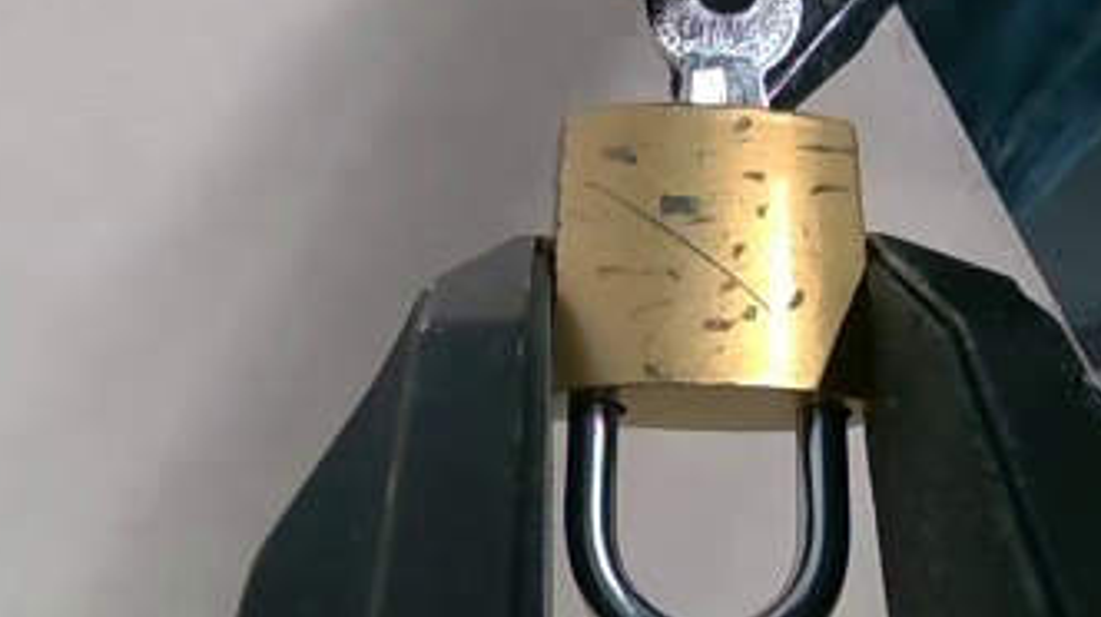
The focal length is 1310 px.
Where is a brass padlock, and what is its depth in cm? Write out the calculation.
Position in the image: (704, 250)
Endpoints: (554, 243), (862, 258)
Span in the image = √((862 - 554)² + (258 - 243)²) = 308 px
Actual span ≈ 2.3 cm
Depth = focal length × actual span / span in the image = 1310 × 2.3 / 308 = 9.8 cm
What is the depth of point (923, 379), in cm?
8.3
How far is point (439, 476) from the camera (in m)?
0.071
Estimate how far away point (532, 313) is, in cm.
8.5
